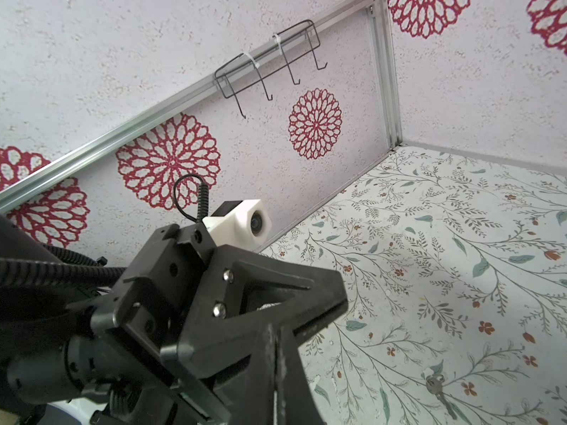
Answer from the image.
Give the depth of point column 218, row 262 relative to the camera. Use cm. Roughly is fine.
about 14 centimeters
farther from camera: the key at pixel column 437, row 390 than point column 370, row 30?
nope
camera to point column 553, row 344 distance pls
Use cm. Roughly is fine.
about 29 centimeters
